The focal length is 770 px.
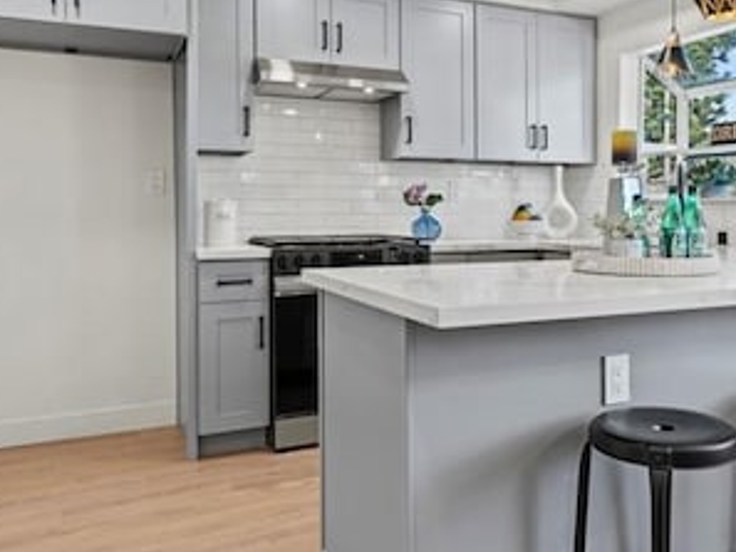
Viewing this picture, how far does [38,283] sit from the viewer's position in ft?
13.0

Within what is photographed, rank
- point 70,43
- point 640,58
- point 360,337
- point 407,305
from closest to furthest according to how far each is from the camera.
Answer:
point 407,305 < point 360,337 < point 70,43 < point 640,58

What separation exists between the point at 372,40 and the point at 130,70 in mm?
1286

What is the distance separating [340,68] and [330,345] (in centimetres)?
234

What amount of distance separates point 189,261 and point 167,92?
0.99 m

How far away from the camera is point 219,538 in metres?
2.81

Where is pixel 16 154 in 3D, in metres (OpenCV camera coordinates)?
(-1.66, -0.59, 3.86)

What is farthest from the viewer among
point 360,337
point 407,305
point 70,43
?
point 70,43

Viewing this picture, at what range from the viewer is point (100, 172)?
4016mm

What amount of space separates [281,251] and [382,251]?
51 centimetres

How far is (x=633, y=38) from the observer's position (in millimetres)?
4539

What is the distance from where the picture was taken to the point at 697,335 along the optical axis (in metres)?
1.95

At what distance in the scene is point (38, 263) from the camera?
156 inches

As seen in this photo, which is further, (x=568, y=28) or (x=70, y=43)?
(x=568, y=28)

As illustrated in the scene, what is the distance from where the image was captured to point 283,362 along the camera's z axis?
376cm

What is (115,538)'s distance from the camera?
2.85 meters

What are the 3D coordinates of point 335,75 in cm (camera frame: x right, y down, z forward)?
(-16, -107, 403)

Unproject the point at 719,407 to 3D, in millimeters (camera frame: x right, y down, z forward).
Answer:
(951, 354, 2009)

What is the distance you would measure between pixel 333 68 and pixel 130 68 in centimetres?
102

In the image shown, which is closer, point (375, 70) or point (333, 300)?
point (333, 300)

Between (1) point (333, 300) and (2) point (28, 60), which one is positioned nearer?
(1) point (333, 300)

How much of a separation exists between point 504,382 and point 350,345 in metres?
0.44

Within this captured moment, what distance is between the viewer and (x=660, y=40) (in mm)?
4355
